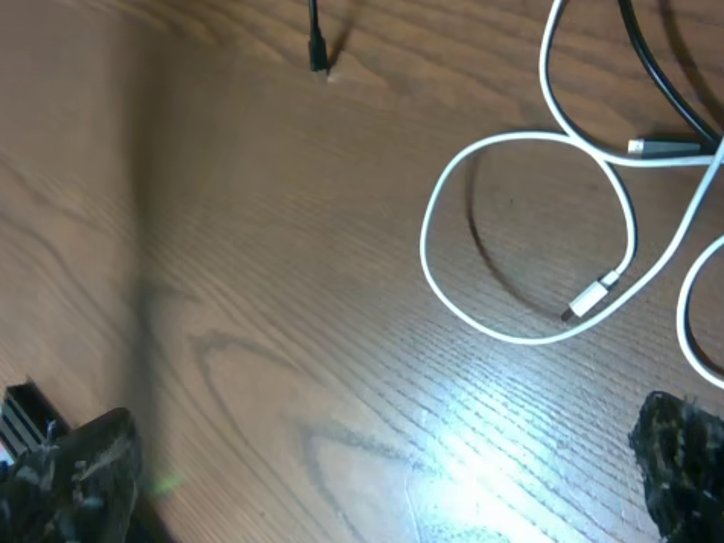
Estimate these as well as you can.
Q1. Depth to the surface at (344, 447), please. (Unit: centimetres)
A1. 30.0

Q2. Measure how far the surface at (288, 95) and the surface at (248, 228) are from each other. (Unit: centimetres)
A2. 9.4

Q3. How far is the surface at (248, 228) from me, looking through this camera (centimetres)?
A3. 34.7

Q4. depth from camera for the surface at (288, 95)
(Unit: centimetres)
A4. 32.6

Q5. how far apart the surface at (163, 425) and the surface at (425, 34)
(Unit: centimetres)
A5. 34.7

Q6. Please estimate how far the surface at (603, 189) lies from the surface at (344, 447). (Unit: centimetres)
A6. 20.4

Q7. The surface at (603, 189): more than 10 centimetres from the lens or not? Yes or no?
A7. Yes.

